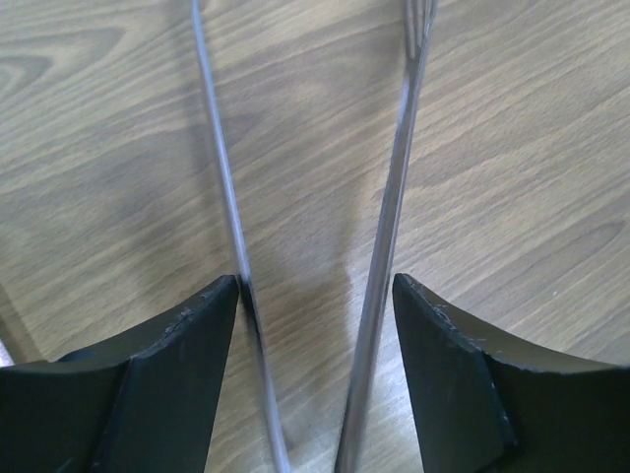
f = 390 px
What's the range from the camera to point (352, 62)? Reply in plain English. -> Roughly 201 millimeters from the viewpoint.
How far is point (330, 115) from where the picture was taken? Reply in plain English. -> I'd estimate 196 millimeters.
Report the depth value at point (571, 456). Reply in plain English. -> The depth is 53 millimeters.
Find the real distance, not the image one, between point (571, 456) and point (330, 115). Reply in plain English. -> About 173 millimeters apart.
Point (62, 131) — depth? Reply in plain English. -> 174 millimeters or so.
